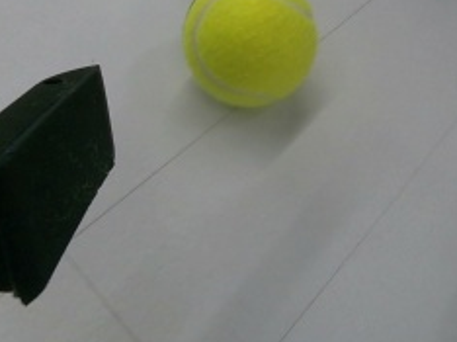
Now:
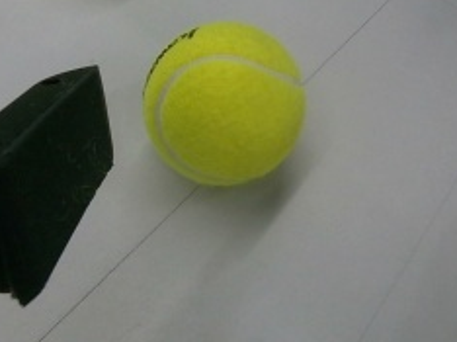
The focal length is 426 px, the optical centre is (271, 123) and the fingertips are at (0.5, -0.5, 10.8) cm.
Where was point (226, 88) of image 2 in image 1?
[249, 10]
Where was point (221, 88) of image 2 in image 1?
[245, 10]
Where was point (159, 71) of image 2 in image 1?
[196, 4]
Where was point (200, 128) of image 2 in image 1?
[227, 42]
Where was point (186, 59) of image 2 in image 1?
out of view
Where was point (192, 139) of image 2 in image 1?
[221, 53]
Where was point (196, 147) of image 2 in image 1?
[224, 60]
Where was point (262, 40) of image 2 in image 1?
out of view
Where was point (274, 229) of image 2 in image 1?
[290, 150]
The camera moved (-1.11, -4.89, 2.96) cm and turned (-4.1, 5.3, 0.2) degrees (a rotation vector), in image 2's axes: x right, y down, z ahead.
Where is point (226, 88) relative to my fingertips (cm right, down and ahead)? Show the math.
Same point in image 1: (249, 10)
Lens distortion: small
Without the rotation = (249, 10) rotated by (4.1, -5.3, -0.2) degrees = (208, -24)
Disparity in y = -24 − 88 = -112 px
Pixels from centre = -24 − 123 = -147 px
Depth = (focal length × move down − pixels from centre × move ahead) / disparity = (426 × (-4.89) − (-147) × 2.96) / (-112) = (-2083.14 − (-435.12)) / (-112) = -1648.02 / (-112) = 14.7 cm
Right of the camera = (x − centre x) × depth / focal length = (226 − 271) × 14.7 / 426 = -1.6 cm
Down from the camera = (y − centre y) × depth / focal length = (88 − 123) × 14.7 / 426 = -1.2 cm
From the fingertips = (right, down, depth) − fingertips = (-1.6, -1.2, 14.7) − (0.5, -0.5, 10.8) = (-2.1, -0.7, 3.9) cm
Between the fingers? no
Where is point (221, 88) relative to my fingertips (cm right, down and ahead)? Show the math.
Same point in image 1: (245, 10)
Lens distortion: small
Without the rotation = (245, 10) rotated by (4.1, -5.3, -0.2) degrees = (204, -25)
Disparity in y = -25 − 88 = -113 px
Pixels from centre = -25 − 123 = -148 px
Depth = (focal length × move down − pixels from centre × move ahead) / disparity = (426 × (-4.89) − (-148) × 2.96) / (-113) = (-2083.14 − (-438.08)) / (-113) = -1645.06 / (-113) = 14.6 cm
Right of the camera = (x − centre x) × depth / focal length = (221 − 271) × 14.6 / 426 = -1.7 cm
Down from the camera = (y − centre y) × depth / focal length = (88 − 123) × 14.6 / 426 = -1.2 cm
From the fingertips = (right, down, depth) − fingertips = (-1.7, -1.2, 14.6) − (0.5, -0.5, 10.8) = (-2.2, -0.7, 3.8) cm
Between the fingers? no
